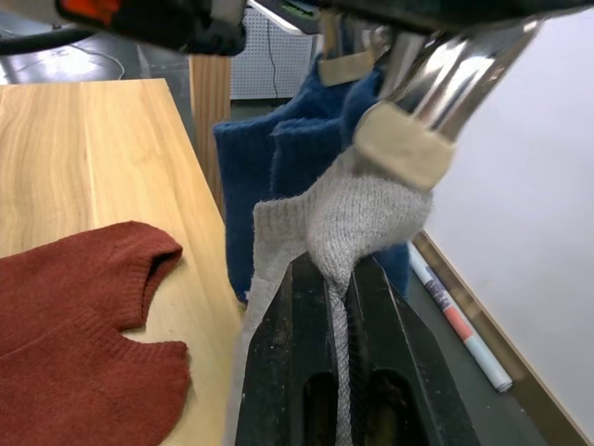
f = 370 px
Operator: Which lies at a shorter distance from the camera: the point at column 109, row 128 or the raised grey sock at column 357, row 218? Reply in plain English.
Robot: It's the raised grey sock at column 357, row 218.
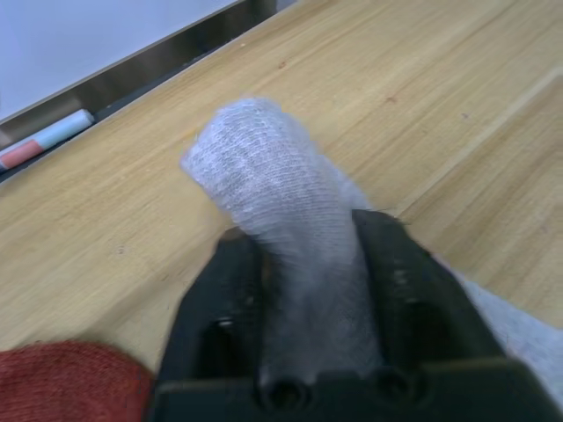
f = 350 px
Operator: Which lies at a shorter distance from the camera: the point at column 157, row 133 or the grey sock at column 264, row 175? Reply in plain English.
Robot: It's the grey sock at column 264, row 175.
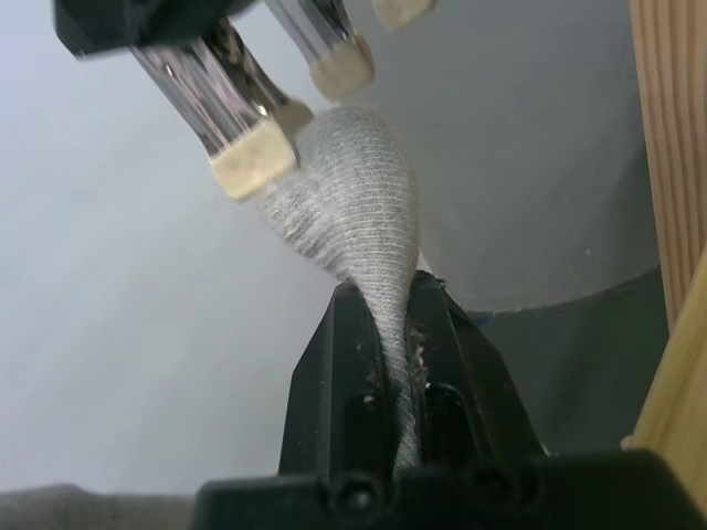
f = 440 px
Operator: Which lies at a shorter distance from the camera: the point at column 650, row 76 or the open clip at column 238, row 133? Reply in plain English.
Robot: It's the open clip at column 238, row 133.
